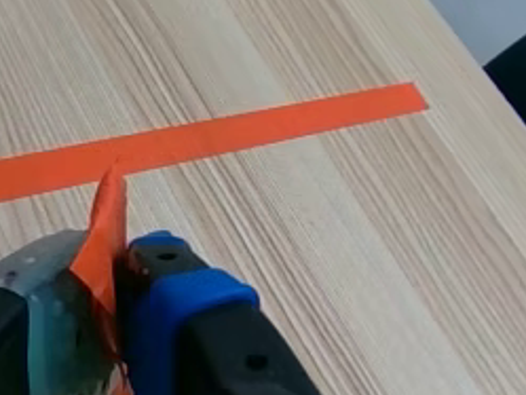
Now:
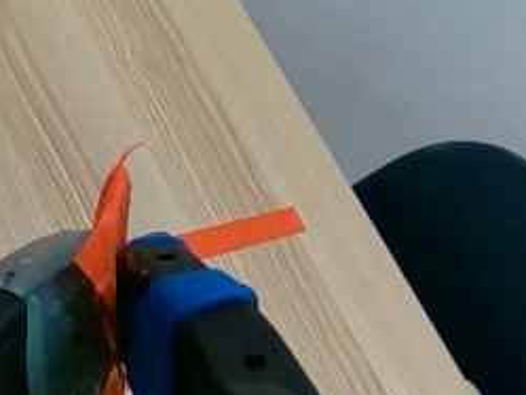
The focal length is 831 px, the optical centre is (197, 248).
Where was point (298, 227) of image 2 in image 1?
[421, 104]
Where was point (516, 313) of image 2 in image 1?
out of view
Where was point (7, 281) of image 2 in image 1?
on the gripper
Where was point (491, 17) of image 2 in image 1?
out of view
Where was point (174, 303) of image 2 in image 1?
on the gripper
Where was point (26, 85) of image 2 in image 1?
out of view
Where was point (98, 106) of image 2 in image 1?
out of view
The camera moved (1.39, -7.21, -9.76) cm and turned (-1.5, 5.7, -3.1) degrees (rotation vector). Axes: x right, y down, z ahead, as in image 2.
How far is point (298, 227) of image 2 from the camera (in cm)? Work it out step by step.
Same point in image 1: (421, 104)
Lens distortion: small
With the camera's turn undone = (421, 104) rotated by (1.5, -5.7, 3.1) degrees = (343, 95)
Parallax in y = 95 - 227 = -132 px
Pixels from centre = 95 - 248 = -153 px
Depth = (focal length · move down - pixels from centre · move ahead) / parallax = (831 · (-7.21) - (-153) · (-9.76)) / (-132) = (-5991.51 - 1493.28) / (-132) = -7484.79 / (-132) = 56.7 cm
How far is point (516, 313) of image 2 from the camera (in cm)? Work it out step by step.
Same point in image 1: out of view, so can't triangulate
Depth by eye ≈ 59.1 cm
